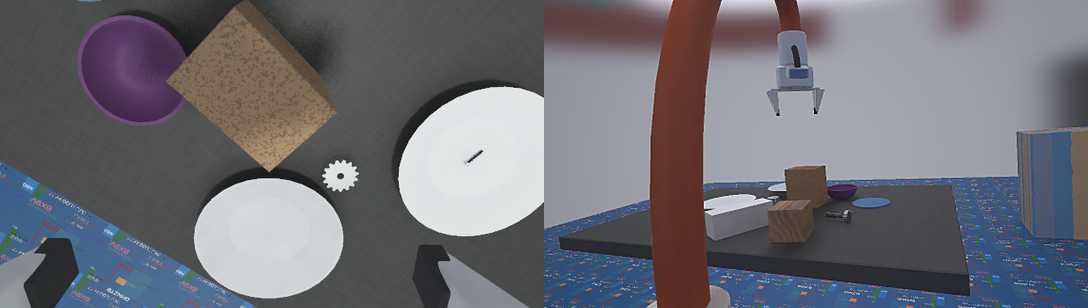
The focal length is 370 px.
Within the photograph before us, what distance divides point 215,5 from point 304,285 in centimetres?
28.1

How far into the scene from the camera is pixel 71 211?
130.8cm

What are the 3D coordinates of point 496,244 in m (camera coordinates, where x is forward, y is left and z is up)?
(0.382, -0.236, -0.095)

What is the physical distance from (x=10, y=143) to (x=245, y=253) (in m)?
0.242

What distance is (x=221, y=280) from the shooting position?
37.8 cm

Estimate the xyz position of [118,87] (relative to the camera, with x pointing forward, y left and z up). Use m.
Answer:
(0.304, 0.126, 0.055)

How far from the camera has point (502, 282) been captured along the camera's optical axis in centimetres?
40.4

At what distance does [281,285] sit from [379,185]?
0.481 feet

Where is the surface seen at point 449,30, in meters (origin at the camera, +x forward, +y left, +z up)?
(0.288, -0.144, 0.100)

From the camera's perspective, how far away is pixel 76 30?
0.293m

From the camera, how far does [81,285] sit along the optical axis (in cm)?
145.9

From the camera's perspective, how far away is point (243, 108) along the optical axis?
0.220m

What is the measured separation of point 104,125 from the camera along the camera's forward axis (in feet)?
1.076

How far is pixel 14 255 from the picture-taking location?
139.5 cm

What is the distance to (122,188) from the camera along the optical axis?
35.6 cm

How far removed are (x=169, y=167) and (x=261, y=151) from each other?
5.69 inches
